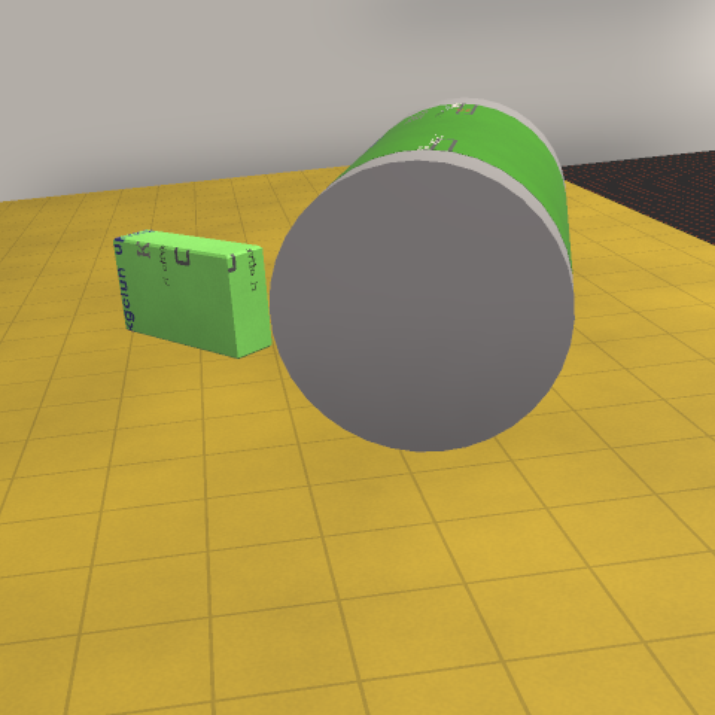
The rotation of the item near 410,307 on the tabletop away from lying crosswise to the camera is 80°.
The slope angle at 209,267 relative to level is 90°.
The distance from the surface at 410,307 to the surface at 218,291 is 9.7 cm.
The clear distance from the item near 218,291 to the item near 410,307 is 2.3 cm.
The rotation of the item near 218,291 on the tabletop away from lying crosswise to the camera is 41°.
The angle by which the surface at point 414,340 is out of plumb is 0°.
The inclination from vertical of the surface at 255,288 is 0°.
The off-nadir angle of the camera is 70°.
